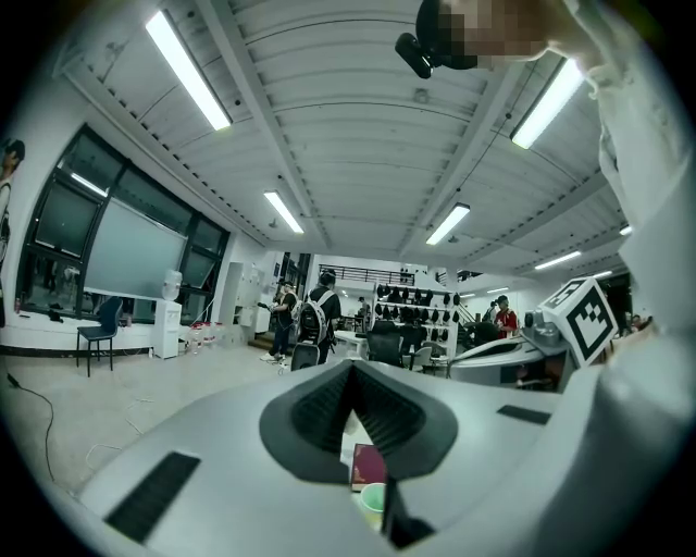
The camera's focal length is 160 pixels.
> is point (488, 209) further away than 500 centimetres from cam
No.
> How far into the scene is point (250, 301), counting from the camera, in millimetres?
Around 3532 millimetres.
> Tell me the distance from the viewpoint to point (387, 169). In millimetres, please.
Around 1776 millimetres.
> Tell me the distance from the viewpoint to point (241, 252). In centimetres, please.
Around 364.4 centimetres.
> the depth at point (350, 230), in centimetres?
Around 354.1 centimetres.
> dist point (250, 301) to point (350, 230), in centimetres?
Around 286.1 centimetres.
